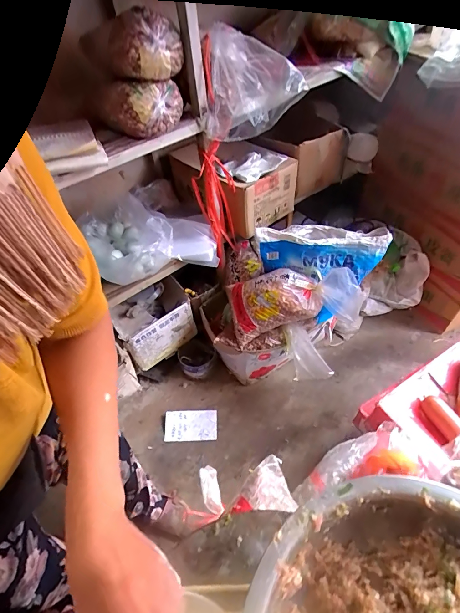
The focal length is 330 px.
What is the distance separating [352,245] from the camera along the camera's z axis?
101.6cm

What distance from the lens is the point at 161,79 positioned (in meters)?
0.693

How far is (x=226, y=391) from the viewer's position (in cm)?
125.8

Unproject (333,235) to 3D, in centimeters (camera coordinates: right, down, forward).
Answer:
(32.2, -22.2, 102.5)

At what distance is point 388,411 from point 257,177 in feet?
2.442

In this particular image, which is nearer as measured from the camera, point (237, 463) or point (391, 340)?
point (237, 463)

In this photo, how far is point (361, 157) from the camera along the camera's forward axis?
1.304 metres

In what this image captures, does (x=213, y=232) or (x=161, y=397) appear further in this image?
(x=161, y=397)

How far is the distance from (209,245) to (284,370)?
58.5 centimetres

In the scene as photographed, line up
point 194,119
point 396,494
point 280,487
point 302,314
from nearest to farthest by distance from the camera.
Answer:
1. point 396,494
2. point 280,487
3. point 194,119
4. point 302,314

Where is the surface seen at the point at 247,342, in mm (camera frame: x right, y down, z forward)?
(60, 119, 1092)

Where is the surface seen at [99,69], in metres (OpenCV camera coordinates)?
(-0.288, -0.521, 0.724)

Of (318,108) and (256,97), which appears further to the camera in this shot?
(318,108)

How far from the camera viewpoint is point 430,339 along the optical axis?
1312mm

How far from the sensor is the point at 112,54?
684 millimetres

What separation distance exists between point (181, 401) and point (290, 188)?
86.2 cm

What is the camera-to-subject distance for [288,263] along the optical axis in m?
1.093

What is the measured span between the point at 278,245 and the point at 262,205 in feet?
0.440

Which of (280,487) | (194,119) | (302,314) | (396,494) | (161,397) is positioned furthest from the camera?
(161,397)

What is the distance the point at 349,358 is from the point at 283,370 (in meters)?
0.307

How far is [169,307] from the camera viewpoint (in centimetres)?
126.1

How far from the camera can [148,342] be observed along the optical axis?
1139mm

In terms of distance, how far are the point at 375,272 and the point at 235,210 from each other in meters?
0.606
